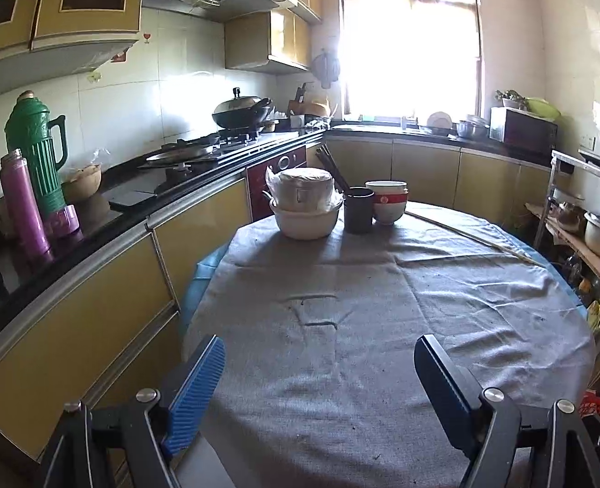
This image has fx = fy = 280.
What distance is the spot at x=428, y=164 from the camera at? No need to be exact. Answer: Somewhere near 156 cm.
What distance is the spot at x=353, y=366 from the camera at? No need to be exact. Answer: Somewhere near 35 cm.
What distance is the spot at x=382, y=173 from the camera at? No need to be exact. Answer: Somewhere near 169 cm.
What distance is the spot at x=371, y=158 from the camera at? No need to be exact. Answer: Somewhere near 168 cm.
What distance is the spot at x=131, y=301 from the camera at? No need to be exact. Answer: Somewhere near 52 cm.
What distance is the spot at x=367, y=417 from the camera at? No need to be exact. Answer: Somewhere near 28 cm.
